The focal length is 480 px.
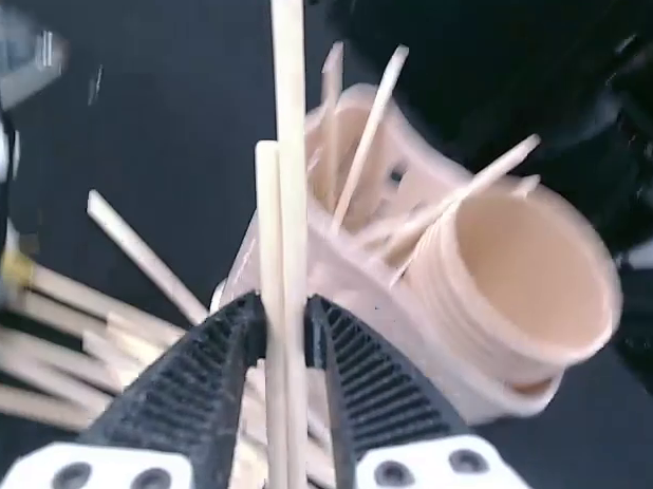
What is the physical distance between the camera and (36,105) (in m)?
0.336

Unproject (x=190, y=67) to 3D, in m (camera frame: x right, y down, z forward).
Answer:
(-0.116, -0.152, 0.406)

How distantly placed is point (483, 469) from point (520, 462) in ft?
1.005

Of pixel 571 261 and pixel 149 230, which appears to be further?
pixel 149 230

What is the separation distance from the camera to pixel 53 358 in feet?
0.884

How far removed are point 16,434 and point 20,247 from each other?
0.352 feet

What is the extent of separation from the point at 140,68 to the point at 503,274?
12.64 inches

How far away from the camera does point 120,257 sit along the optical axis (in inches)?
12.09

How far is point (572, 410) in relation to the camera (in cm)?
37.5

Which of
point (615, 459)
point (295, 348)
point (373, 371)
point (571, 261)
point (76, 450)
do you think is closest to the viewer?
point (76, 450)

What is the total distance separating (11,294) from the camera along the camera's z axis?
275mm

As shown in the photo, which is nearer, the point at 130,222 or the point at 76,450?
the point at 76,450

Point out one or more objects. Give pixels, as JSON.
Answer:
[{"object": "basket", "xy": [356, 295]}]

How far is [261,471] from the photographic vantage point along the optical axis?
0.278 meters

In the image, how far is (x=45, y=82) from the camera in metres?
0.348

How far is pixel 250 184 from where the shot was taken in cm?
36.9

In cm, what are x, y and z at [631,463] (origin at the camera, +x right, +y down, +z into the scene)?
(23.2, 16.7, 37.1)

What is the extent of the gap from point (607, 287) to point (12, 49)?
0.416m
